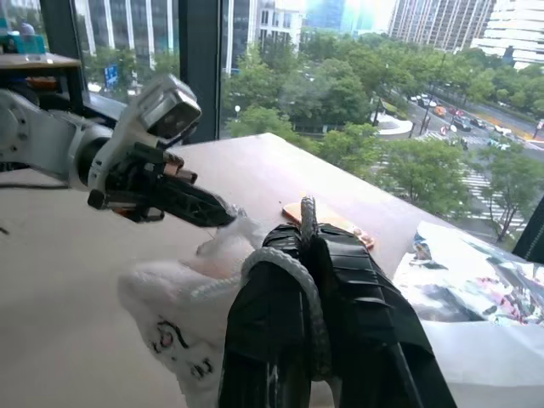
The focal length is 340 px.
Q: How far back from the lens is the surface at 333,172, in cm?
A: 82.4 cm
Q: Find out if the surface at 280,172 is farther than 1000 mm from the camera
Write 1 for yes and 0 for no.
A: 0
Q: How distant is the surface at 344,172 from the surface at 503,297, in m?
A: 0.469 m
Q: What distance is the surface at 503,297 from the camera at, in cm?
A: 40.6 cm
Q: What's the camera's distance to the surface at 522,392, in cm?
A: 31.8 cm
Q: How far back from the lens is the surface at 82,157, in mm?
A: 297 mm
